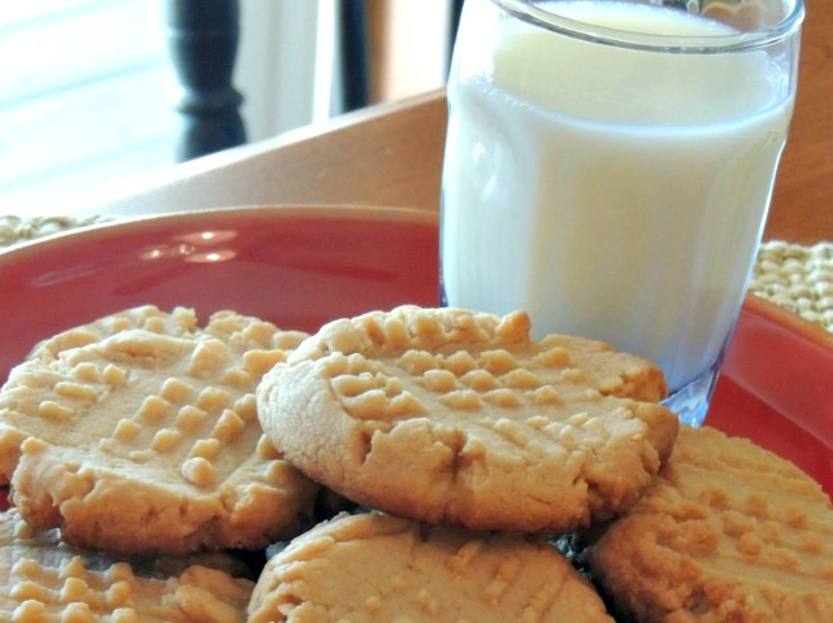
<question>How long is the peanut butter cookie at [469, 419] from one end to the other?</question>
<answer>7.3 cm</answer>
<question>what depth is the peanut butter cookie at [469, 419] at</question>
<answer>37.5 cm</answer>
